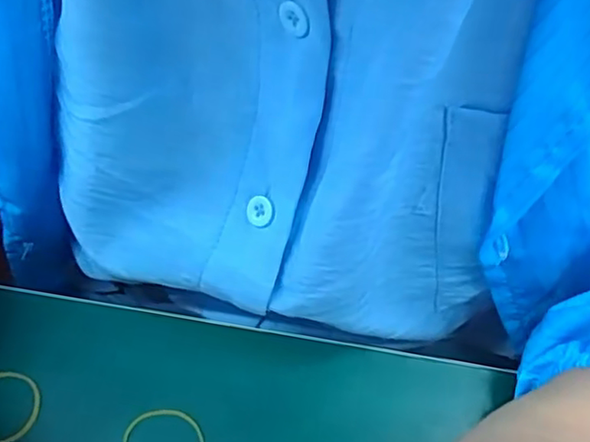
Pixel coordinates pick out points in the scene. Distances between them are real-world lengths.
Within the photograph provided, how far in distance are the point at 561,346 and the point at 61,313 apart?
21.6 cm

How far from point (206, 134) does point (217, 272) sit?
0.06 m

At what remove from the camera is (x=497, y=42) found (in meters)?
0.19

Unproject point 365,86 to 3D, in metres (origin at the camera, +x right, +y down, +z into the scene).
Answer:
(0.022, -0.043, 0.193)

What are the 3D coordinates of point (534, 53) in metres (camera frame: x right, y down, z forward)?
(0.068, -0.048, 0.176)

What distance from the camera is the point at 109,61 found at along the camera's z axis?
21.5 cm

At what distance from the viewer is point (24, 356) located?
27.9 centimetres

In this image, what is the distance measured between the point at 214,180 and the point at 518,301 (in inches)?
5.45

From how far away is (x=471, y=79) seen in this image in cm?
19.5

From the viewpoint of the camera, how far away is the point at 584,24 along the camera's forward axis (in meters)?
0.17

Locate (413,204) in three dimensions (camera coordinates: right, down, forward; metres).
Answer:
(0.044, -0.006, 0.227)

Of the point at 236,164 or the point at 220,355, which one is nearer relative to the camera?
the point at 236,164

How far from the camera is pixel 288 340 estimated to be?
0.961 ft

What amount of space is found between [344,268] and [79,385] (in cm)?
13.8

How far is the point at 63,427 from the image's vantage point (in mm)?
266

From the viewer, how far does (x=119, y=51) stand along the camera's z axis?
21.3 centimetres

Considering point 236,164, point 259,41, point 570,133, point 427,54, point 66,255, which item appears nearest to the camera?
point 427,54

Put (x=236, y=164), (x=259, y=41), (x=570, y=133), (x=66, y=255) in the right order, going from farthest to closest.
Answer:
(x=66, y=255)
(x=236, y=164)
(x=259, y=41)
(x=570, y=133)

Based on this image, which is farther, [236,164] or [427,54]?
[236,164]

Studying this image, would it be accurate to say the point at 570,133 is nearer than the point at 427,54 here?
No

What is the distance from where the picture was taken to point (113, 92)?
0.733ft

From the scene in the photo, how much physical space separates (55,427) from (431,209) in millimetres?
186

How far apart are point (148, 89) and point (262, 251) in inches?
2.96
